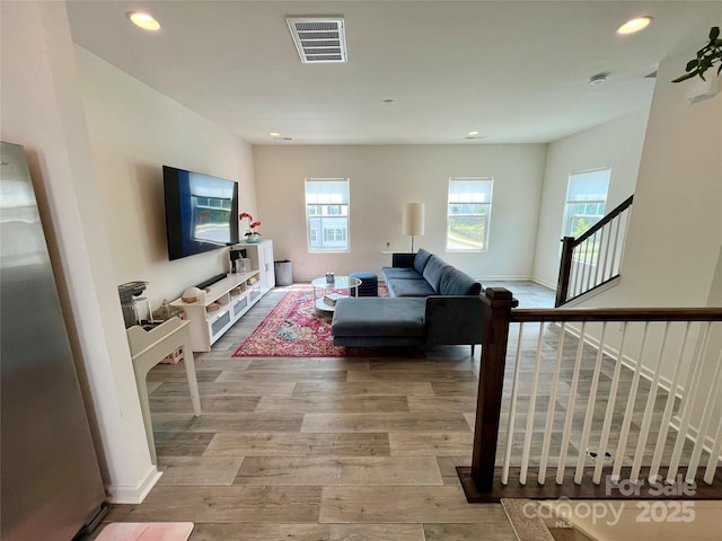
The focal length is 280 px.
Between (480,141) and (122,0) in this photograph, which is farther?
(480,141)

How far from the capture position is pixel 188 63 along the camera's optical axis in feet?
7.77

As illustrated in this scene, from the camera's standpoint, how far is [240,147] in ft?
16.3

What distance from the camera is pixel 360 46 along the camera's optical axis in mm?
2131

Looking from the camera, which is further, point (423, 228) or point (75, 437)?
point (423, 228)

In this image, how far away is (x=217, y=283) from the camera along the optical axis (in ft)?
12.9

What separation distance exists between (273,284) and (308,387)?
135 inches

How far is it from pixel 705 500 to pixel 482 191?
5176 millimetres

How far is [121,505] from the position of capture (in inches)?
58.5

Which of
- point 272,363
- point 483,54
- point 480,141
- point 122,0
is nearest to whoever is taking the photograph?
point 122,0

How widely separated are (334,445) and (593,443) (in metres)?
1.71

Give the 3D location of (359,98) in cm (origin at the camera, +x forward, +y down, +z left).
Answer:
(312, -189, 2)

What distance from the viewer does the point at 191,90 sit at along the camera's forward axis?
2916 mm

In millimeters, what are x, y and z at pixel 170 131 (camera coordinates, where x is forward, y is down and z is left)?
(3156, -1545, 2107)

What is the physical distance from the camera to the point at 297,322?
12.5 ft

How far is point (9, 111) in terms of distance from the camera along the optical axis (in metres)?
1.12

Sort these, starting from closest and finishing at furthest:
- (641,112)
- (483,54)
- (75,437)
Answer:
(75,437) → (483,54) → (641,112)

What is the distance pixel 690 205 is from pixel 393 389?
267 centimetres

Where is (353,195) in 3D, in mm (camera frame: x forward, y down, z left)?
(5699, -1502, 147)

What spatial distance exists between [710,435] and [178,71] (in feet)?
15.8

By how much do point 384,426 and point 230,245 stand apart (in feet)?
11.4

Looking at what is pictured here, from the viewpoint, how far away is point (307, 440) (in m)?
1.89

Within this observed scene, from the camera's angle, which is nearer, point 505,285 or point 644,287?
point 644,287
